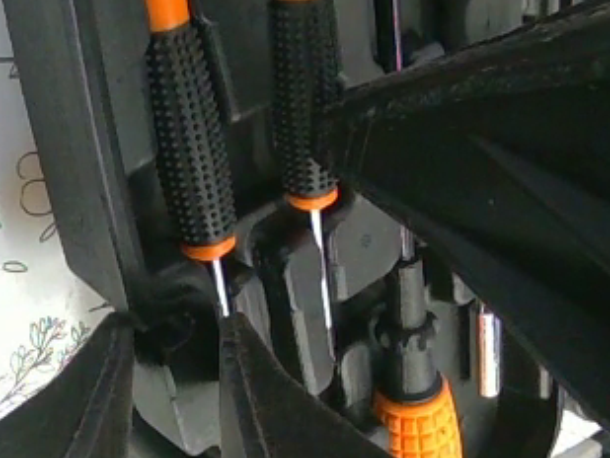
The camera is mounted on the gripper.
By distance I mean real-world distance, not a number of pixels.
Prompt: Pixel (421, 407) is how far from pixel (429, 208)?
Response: 3.5 inches

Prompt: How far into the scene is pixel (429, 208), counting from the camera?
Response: 5.7 inches

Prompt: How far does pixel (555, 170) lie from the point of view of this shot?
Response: 4.8 inches

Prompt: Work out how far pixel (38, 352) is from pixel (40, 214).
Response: 1.2 inches

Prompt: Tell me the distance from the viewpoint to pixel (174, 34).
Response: 5.1 inches

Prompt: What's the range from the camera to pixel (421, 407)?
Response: 8.6 inches

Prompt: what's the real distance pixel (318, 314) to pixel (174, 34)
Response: 3.0 inches

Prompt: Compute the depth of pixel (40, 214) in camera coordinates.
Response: 5.8 inches

